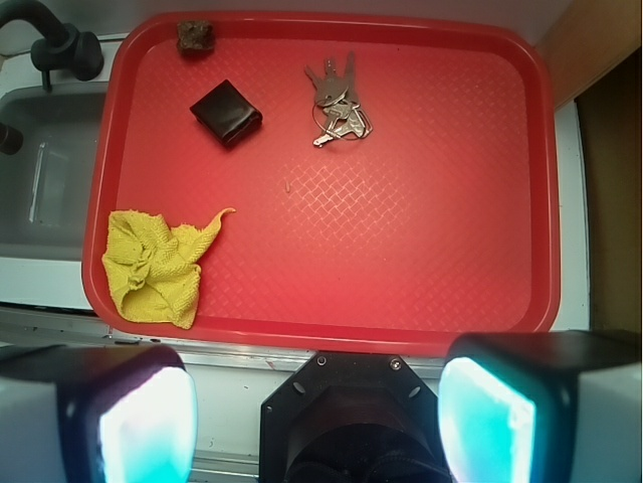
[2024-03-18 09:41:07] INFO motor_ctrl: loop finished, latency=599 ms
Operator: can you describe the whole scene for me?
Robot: a red tray with a textured surface sits beside a grey sink with a black tap, and a few small things are spread over its left and upper parts. there's a crumpled yellow cloth, some keys on a ring, a shiny dark item and a rough brown lump. two gripper fingers with bright bluish glowing parts poke in at the bottom.
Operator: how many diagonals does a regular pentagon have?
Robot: a regular pentagon has five diagonals.
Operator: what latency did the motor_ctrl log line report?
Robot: it reported a latency of 599 ms.
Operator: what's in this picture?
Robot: a red tray next to a sink holds a yellow cloth, a bunch of keys, a dark folded item that looks like a wallet, and a small brown lump.
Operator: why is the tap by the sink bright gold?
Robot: it isn't gold, it's black.
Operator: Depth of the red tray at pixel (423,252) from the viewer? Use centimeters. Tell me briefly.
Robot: Roughly 32.8 centimeters.
